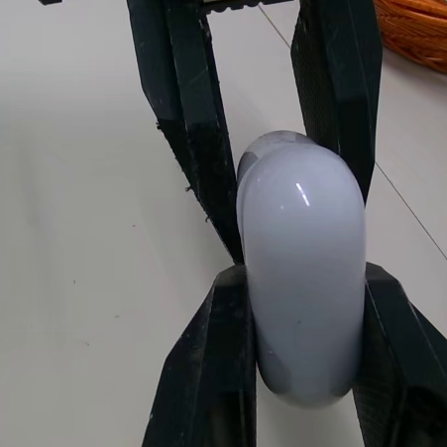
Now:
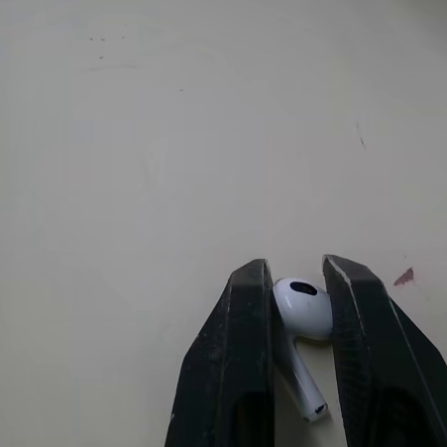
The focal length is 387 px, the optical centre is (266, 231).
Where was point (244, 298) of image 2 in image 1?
on the gripper
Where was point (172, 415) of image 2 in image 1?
on the gripper
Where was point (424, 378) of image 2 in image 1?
on the gripper
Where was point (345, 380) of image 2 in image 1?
on the gripper
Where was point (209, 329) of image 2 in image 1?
on the gripper
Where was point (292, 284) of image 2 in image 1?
moved
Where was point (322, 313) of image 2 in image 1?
moved
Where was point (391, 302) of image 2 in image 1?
on the gripper
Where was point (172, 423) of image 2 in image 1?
on the gripper
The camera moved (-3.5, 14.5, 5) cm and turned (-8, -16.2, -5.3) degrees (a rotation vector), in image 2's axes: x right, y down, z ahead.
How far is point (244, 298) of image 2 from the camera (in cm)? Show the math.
Same point in image 1: it moves with the camera, so can't triangulate
Depth ≈ 7.5 cm
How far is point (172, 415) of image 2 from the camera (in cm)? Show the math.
Same point in image 1: it moves with the camera, so can't triangulate
Depth ≈ 6.0 cm
